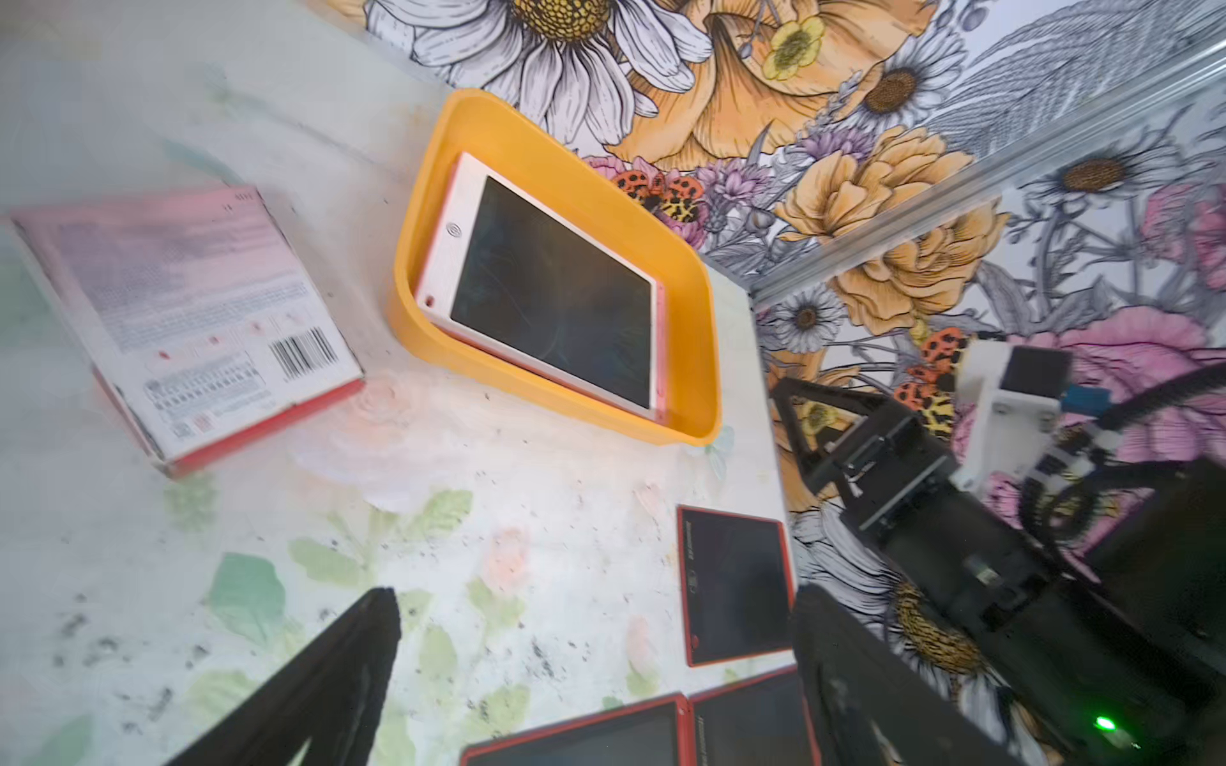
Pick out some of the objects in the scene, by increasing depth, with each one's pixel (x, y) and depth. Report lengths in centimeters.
1. white cardboard box: [195, 313], 23.0 cm
2. yellow plastic tray: [476, 122], 40.0 cm
3. black tablet: [764, 719], 46.9 cm
4. black tablet: [738, 589], 50.7 cm

